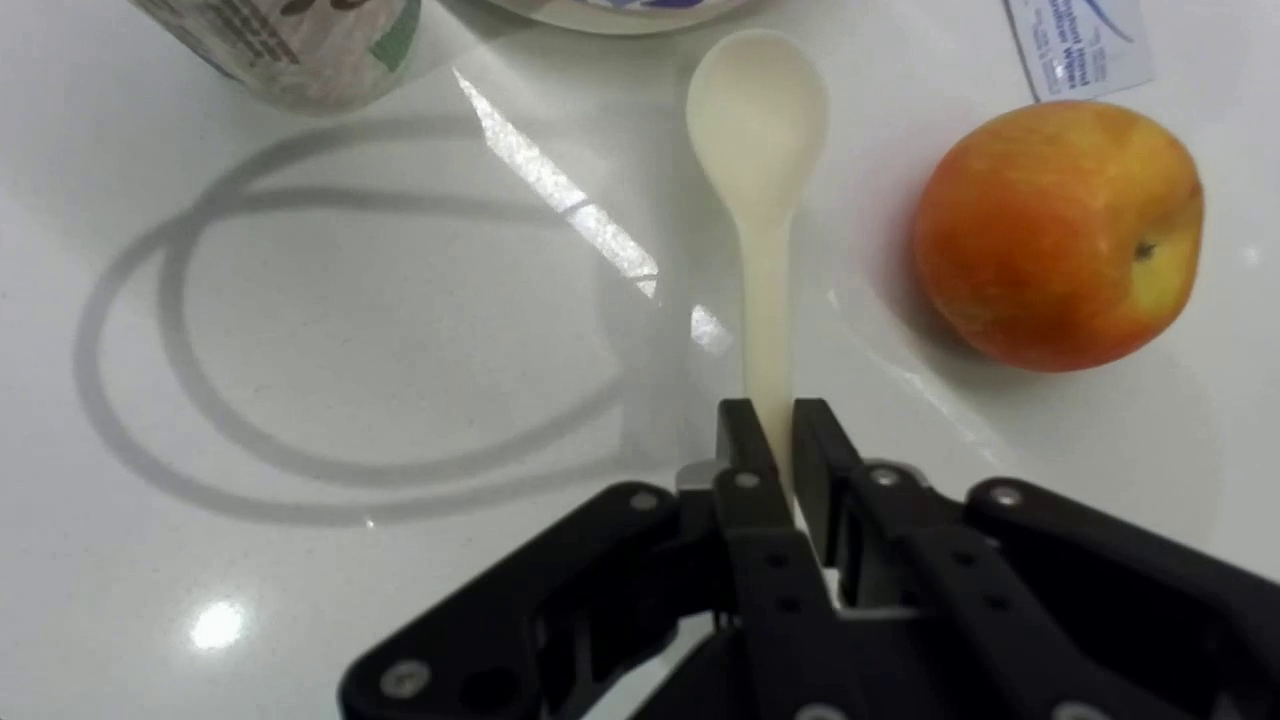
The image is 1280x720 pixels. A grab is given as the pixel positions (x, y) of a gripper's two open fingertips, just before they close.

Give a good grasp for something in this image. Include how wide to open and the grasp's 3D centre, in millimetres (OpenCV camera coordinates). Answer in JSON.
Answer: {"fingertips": [[999, 90], [1080, 392]], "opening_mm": 90, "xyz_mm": [114, -35, 212]}

